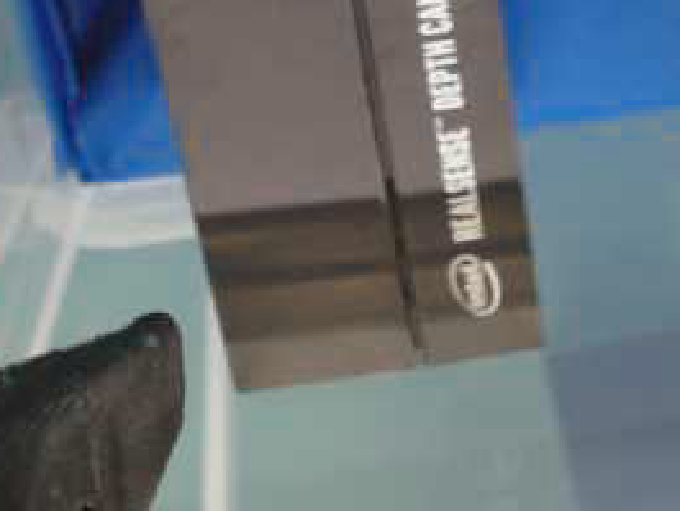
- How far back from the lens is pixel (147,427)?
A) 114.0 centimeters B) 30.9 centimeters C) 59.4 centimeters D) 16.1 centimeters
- D)
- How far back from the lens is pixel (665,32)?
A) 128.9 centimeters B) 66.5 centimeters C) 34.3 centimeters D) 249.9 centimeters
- C)
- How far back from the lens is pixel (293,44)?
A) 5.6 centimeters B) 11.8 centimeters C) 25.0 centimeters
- C)
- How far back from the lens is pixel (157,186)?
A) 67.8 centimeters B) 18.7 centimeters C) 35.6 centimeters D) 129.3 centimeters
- C)
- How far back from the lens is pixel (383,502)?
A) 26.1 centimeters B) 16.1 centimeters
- A)
